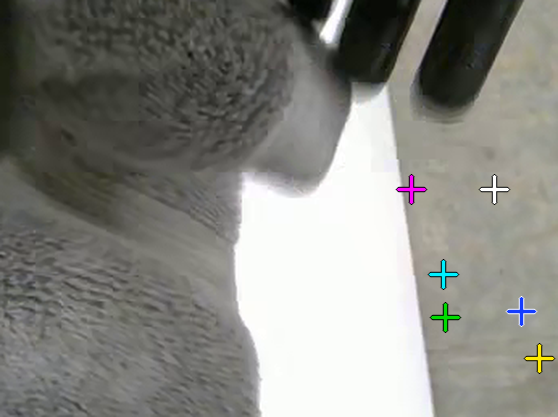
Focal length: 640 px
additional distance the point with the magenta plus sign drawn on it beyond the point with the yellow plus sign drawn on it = 10 centimetres.
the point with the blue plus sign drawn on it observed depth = 65 centimetres.
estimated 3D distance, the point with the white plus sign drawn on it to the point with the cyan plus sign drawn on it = 11 centimetres.
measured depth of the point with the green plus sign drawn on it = 68 centimetres.
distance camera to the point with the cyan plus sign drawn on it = 69 centimetres.
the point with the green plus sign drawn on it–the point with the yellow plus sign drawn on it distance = 9 centimetres.
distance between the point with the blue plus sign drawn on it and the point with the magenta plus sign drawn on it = 17 centimetres.
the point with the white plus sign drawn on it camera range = 70 centimetres.
